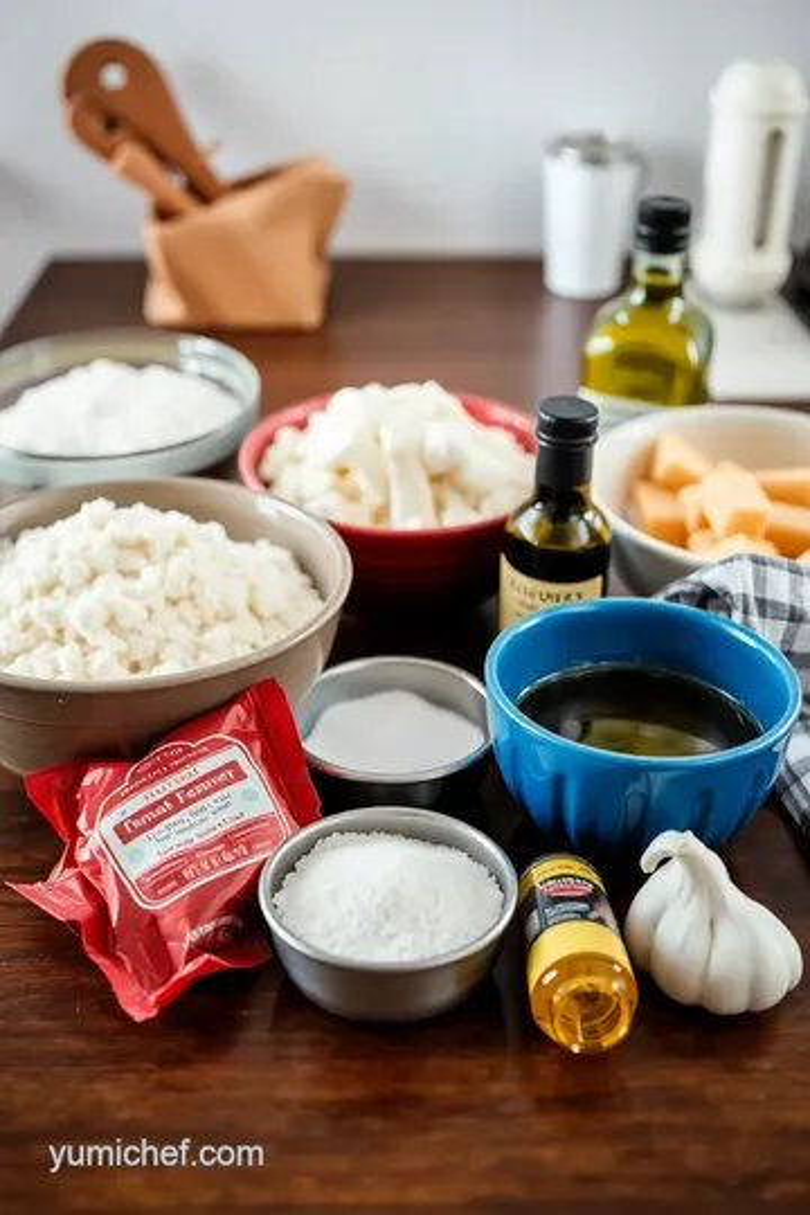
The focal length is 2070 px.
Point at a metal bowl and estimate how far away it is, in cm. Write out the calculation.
Location: (388, 977)
Edges: (286, 970), (514, 874)
Apparent size = √((514 − 286)² + (970 − 874)²) = 247 px
Real size ≈ 10.1 cm
Depth = focal length × real size ÷ apparent size = 2070 × 10.1 ÷ 247 = 84.6 cm
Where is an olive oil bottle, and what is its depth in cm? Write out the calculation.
Location: (651, 325)
Edges: (633, 415), (673, 199)
Apparent size = √((673 − 633)² + (415 − 199)²) = 220 px
Real size ≈ 12.7 cm
Depth = focal length × real size ÷ apparent size = 2070 × 12.7 ÷ 220 = 119.5 cm
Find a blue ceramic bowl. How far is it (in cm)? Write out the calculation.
Location: (637, 779)
Edges: (489, 716), (790, 730)
Apparent size = √((790 − 489)² + (730 − 716)²) = 301 px
Real size ≈ 13.3 cm
Depth = focal length × real size ÷ apparent size = 2070 × 13.3 ÷ 301 = 91.5 cm
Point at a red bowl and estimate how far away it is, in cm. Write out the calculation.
Location: (408, 550)
Edges: (241, 444), (496, 568)
Apparent size = √((496 − 241)² + (568 − 444)²) = 284 px
Real size ≈ 14.8 cm
Depth = focal length × real size ÷ apparent size = 2070 × 14.8 ÷ 284 = 107.9 cm
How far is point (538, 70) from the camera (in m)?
1.63
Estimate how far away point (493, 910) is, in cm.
86.8
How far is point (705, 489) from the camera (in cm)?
108.8
